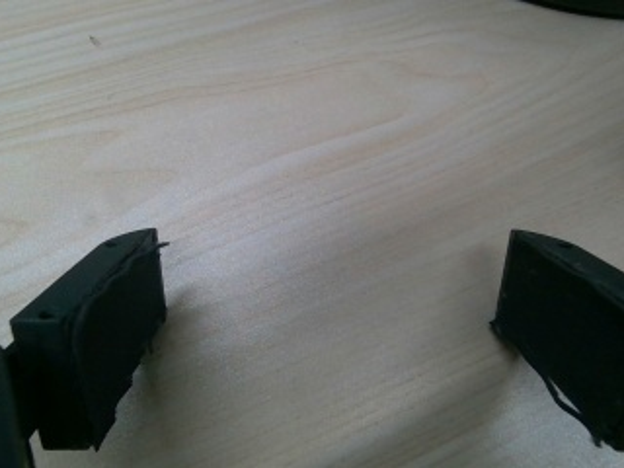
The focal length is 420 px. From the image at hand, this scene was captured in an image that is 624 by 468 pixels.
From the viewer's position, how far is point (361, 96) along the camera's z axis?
13.8 centimetres

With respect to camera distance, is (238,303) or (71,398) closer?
(71,398)

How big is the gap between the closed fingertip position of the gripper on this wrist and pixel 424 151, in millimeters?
45

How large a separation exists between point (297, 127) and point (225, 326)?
65 mm

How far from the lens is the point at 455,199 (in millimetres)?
120

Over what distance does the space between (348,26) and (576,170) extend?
3.55 inches

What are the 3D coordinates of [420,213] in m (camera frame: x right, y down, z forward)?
(0.030, -0.006, 0.117)

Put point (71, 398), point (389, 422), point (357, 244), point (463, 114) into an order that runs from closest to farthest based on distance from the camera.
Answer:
point (71, 398), point (389, 422), point (357, 244), point (463, 114)

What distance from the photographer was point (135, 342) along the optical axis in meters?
0.07

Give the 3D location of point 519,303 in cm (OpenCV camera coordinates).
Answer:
(4.2, 1.4, 8.7)

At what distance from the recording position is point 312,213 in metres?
0.12

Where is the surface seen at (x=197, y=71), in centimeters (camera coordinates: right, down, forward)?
(-3.9, -5.5, 14.1)

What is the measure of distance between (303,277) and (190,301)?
0.094 feet

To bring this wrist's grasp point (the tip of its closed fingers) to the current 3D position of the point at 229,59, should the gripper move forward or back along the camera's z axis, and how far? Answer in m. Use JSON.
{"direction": "forward", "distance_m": 0.030}

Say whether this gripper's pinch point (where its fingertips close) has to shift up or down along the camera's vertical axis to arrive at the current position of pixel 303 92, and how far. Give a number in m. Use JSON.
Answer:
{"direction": "up", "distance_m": 0.054}

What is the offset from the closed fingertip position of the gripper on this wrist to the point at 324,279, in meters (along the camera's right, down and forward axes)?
(-0.002, 0.004, -0.006)

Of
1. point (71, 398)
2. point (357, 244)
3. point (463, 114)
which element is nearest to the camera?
point (71, 398)

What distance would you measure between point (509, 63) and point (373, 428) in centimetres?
12.7

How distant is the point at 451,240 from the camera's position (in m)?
0.11

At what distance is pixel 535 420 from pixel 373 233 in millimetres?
56

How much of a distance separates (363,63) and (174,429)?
12.4 centimetres

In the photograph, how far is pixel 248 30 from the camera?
0.15m

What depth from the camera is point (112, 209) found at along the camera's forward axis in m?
0.12

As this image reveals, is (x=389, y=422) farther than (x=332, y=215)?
No

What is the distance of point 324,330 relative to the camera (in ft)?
0.33

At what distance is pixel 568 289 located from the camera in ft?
0.24
